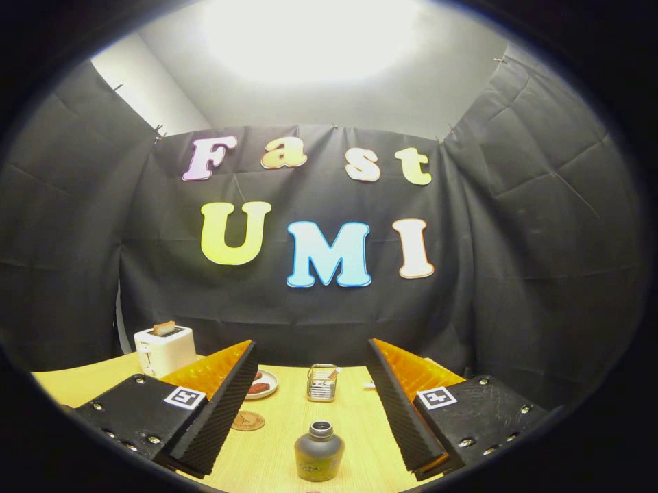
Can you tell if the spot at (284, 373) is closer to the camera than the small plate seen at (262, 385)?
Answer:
No
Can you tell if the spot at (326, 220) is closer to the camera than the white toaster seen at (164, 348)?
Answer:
No
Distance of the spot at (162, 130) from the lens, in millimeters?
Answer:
The spot at (162, 130) sits about 1134 millimeters away.
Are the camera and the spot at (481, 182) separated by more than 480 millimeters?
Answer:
Yes
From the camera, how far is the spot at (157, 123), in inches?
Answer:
Maybe 46 inches.
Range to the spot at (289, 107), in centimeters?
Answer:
Approximately 193 centimeters.
